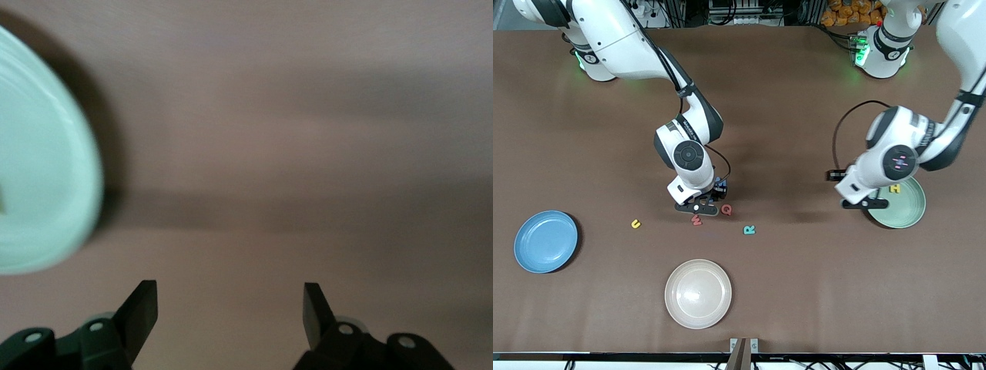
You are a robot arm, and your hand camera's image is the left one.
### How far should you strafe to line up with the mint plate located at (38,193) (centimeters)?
Left: 15.8 cm.

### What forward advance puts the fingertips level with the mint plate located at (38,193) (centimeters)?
Roughly 7.7 cm.

